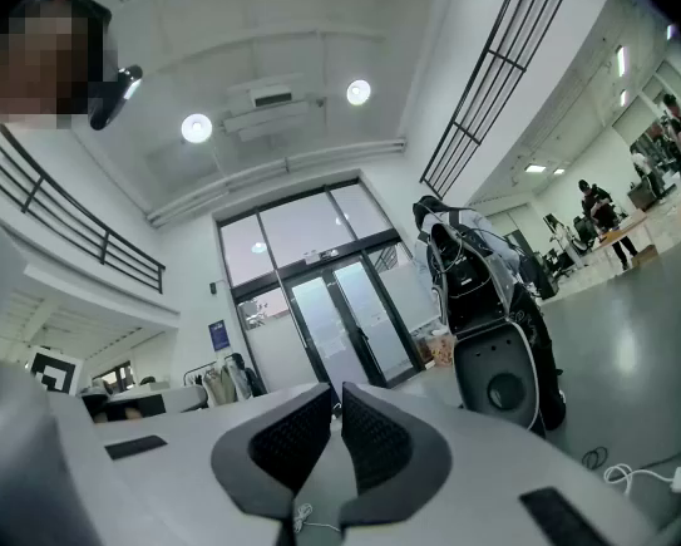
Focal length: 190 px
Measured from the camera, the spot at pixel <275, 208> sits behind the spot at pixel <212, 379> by 2.07 metres.
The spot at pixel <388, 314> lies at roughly 3.41 metres from the camera.
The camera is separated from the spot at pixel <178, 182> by 3.44 metres.
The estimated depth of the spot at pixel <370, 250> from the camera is 3.91 metres.
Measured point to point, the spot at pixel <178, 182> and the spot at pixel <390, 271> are 5.22 metres apart.
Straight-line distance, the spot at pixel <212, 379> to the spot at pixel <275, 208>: 3.62 metres.
